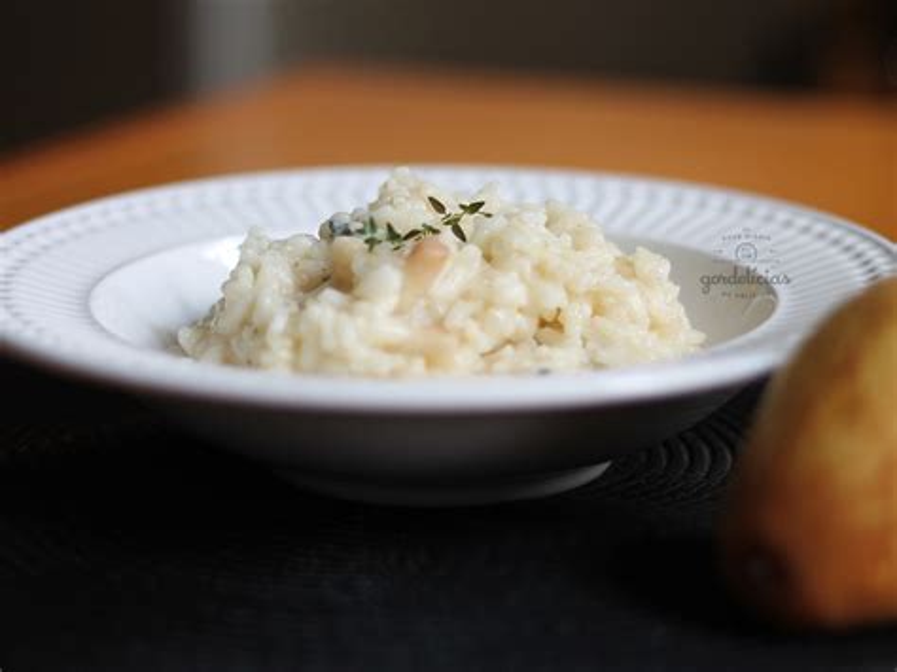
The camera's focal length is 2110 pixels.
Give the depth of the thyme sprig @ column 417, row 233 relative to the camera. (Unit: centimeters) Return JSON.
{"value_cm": 55.7}
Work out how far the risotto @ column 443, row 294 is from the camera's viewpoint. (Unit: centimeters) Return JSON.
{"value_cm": 53.4}
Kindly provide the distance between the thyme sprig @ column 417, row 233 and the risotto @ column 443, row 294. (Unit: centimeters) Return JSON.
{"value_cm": 2.9}
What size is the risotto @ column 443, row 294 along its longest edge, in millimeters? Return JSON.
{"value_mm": 129}
